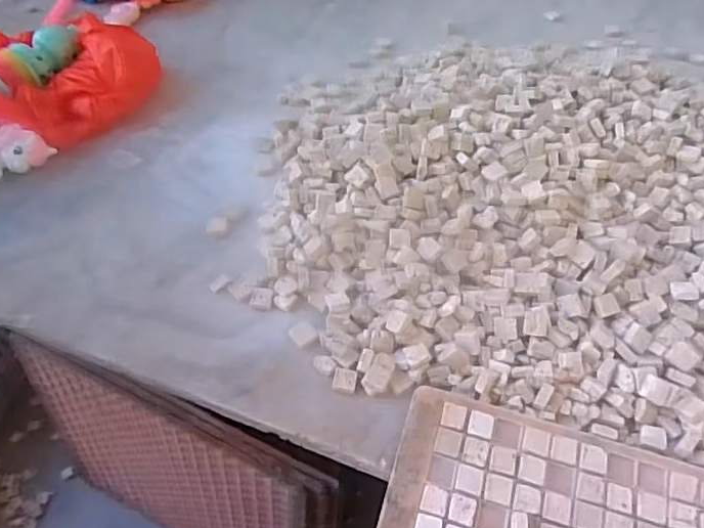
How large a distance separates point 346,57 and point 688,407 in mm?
464

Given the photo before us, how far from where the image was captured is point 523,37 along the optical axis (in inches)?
26.32

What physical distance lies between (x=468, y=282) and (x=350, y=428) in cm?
13.2

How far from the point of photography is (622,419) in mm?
390

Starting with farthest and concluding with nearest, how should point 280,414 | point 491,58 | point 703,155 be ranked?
point 491,58 > point 703,155 > point 280,414

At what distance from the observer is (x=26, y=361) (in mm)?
627

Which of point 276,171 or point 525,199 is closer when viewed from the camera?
point 525,199

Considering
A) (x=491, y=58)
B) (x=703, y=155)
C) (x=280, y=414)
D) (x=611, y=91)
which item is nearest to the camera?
(x=280, y=414)

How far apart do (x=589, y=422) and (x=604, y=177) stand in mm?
187

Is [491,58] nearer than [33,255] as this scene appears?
No

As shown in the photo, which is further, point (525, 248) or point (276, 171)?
point (276, 171)

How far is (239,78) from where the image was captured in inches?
24.24

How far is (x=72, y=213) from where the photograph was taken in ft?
1.64

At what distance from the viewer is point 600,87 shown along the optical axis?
51.4cm

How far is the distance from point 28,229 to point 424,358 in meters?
0.34

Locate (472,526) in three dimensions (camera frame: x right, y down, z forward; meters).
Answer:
(0.070, 0.153, 0.359)

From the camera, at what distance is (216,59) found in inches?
24.79

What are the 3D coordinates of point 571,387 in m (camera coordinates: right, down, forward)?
(0.144, 0.080, 0.399)

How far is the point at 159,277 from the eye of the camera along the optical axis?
1.547 feet

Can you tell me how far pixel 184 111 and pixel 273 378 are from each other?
12.05 inches

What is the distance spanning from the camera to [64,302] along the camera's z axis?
0.45 meters

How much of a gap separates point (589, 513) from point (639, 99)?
0.33 meters

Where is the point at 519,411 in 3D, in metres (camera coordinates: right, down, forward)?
(0.109, 0.096, 0.398)
